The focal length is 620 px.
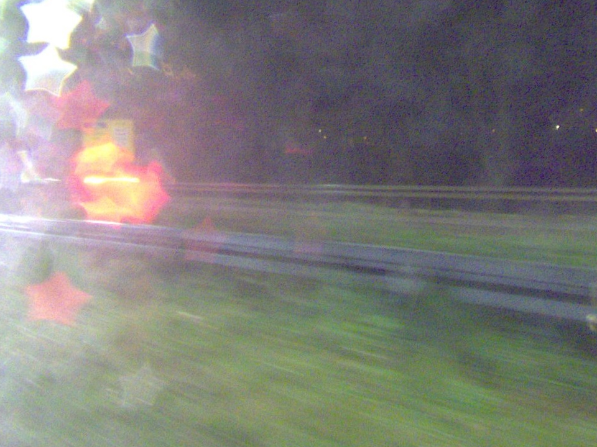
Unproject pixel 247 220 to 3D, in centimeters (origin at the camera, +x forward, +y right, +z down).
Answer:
(578, -46, -3)

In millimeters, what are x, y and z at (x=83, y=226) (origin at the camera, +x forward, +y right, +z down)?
(7013, -2362, 24)

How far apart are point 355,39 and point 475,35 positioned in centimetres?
1844

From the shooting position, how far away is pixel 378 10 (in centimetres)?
222

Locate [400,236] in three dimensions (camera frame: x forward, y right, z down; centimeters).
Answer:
(454, 75, 9)

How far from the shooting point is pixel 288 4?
213 centimetres

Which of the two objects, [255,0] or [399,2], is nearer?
[255,0]

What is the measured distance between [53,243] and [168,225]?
3.01 metres

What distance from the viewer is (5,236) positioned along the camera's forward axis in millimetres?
9238

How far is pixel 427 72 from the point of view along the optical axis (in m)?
20.8

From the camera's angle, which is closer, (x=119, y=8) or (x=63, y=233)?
(x=119, y=8)

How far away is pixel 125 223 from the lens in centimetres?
645

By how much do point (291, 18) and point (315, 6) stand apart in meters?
0.12

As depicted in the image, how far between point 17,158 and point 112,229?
54658 mm

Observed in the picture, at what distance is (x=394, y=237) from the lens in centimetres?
456

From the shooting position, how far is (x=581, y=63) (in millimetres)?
16876

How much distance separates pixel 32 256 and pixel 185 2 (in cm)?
657

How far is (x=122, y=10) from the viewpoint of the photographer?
1985 millimetres

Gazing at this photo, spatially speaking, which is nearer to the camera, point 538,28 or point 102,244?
point 102,244

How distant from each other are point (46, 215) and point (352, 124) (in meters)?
17.7

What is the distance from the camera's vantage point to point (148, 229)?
6.17m

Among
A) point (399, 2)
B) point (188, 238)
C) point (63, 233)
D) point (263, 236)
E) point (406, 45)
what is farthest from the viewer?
point (406, 45)

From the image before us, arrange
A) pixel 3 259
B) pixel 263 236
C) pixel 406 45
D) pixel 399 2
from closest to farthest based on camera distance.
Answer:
1. pixel 399 2
2. pixel 263 236
3. pixel 3 259
4. pixel 406 45
